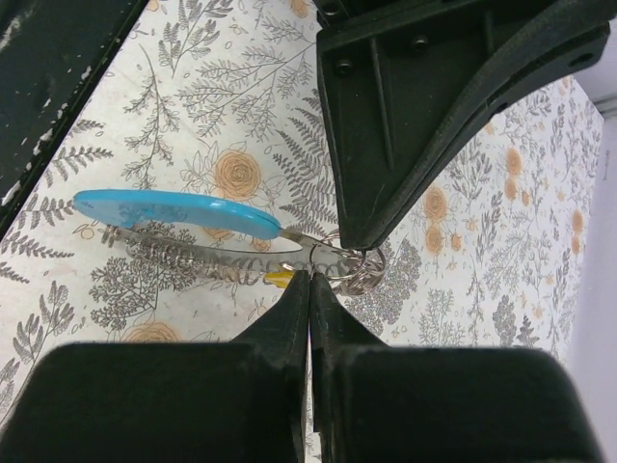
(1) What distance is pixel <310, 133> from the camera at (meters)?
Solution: About 0.343 m.
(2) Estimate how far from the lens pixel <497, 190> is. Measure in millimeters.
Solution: About 498 mm.
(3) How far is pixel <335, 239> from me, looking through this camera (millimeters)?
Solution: About 352 mm.
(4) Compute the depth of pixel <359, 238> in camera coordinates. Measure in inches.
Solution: About 5.9 in.
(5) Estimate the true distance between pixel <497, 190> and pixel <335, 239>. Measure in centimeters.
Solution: About 27.6 cm.
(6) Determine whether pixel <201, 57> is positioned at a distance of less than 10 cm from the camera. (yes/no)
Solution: No.
